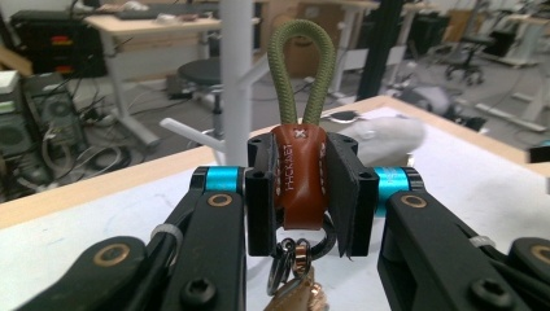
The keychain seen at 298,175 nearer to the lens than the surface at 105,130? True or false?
true

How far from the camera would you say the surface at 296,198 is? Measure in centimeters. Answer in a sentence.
In this image, the depth of the surface at 296,198 is roughly 9.8 centimeters.

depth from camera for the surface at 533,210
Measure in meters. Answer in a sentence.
Looking through the camera, the surface at 533,210 is about 0.399 meters away.

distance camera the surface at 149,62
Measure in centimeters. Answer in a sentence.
Seen from the camera, the surface at 149,62 lies at a depth of 162.1 centimeters.

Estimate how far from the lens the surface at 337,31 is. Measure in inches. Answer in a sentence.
Seen from the camera, the surface at 337,31 lies at a depth of 94.2 inches.

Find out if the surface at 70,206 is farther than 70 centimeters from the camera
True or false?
false

